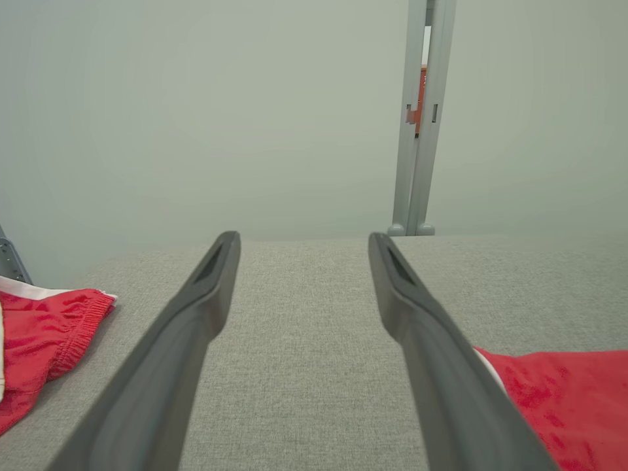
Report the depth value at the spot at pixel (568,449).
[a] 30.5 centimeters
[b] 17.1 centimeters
b
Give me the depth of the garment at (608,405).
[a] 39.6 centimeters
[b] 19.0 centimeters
b
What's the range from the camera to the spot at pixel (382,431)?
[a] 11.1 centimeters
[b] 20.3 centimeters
b
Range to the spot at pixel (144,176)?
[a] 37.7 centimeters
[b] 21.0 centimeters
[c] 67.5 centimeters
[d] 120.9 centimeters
c
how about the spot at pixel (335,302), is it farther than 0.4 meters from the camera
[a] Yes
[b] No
b
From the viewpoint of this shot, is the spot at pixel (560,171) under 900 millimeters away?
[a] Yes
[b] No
a
